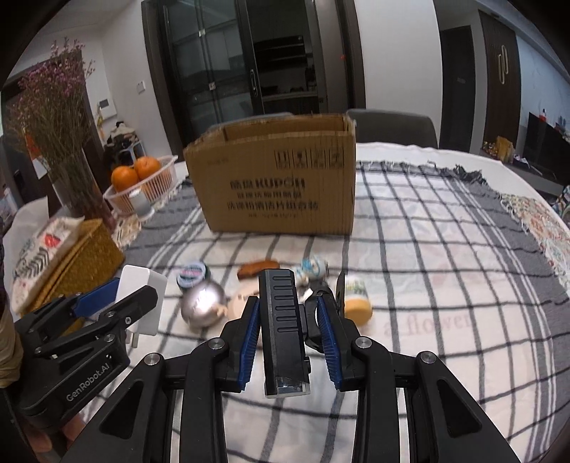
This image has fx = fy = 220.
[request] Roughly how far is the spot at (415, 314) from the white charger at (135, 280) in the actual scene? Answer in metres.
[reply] The distance is about 0.274 m.
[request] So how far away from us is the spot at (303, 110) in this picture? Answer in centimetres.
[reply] It's about 288.8 cm away.
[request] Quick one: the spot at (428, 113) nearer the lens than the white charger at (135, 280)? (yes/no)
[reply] No
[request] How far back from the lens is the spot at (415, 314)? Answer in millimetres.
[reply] It's roughly 205 mm from the lens.
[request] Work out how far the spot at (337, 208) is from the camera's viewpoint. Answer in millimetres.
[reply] About 278 mm.
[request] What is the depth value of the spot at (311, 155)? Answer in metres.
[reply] Close to 0.234 m.
